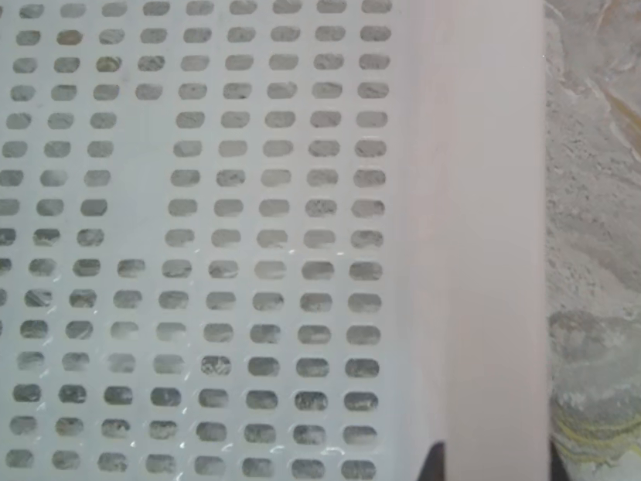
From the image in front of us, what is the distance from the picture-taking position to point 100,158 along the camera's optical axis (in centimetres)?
21.3

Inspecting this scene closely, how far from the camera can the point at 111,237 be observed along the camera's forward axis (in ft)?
0.694

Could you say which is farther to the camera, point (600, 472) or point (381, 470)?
point (381, 470)

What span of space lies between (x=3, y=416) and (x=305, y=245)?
0.112 metres

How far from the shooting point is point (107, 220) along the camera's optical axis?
212 mm

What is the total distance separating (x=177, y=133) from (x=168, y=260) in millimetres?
41

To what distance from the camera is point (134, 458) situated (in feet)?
0.677

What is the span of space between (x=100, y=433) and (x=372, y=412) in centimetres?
9.0

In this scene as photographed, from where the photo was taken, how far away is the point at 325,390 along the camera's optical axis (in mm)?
185

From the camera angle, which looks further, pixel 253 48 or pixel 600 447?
pixel 253 48

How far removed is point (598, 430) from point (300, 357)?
99mm

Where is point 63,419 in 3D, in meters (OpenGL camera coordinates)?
(-0.079, -0.053, -0.217)

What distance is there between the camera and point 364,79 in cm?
18.2

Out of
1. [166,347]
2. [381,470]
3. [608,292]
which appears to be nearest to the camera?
[608,292]

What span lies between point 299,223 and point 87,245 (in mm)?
75

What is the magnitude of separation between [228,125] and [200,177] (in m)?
0.019

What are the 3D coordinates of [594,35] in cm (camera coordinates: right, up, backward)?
(9.2, 6.6, -15.6)

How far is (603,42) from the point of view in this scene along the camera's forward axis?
155 mm

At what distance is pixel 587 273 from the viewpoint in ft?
0.512

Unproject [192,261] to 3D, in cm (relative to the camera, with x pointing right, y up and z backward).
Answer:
(-3.9, -0.5, -20.1)

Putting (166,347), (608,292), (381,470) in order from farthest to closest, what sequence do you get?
(166,347) > (381,470) > (608,292)

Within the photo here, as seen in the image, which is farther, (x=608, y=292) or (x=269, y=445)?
(x=269, y=445)

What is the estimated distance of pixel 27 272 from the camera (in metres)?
0.221
